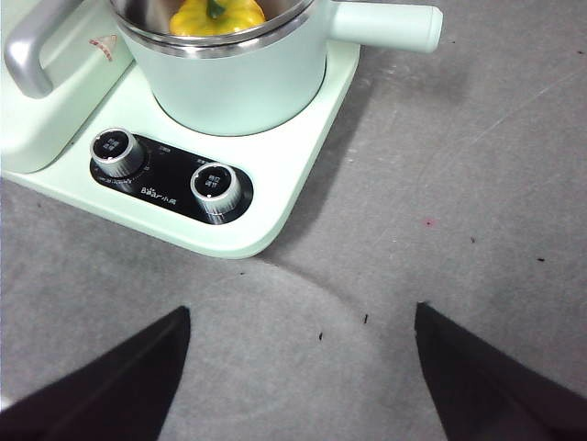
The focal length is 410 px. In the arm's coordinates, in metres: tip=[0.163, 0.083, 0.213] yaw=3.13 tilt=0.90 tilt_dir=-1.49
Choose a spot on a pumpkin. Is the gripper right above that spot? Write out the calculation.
Pumpkin: pixel (215, 15)
Going straight down, the gripper lands at: (330, 400)
Offset right in the picture: about -0.075 m
Offset up in the picture: about 0.258 m
Picture right, in the arm's axes = (cos(yaw), sin(yaw)) = (cos(3.13), sin(3.13)) = (-1.000, 0.012)
Picture up, in the arm's axes = (-sin(yaw), cos(yaw)) = (-0.012, -1.000)
Move = offset right * picture right + offset up * picture up = -0.075 * (-1.000, 0.012) + 0.258 * (-0.012, -1.000) = (0.072, -0.259) m
New position = tip + move = (0.163, 0.083) + (0.072, -0.259) = (0.235, -0.176) m
Length of the move = sqrt(0.072^2 + (-0.259)^2) = 0.269 m
Lined up (within 0.02 m)? 0.269 >= 0.02, so no
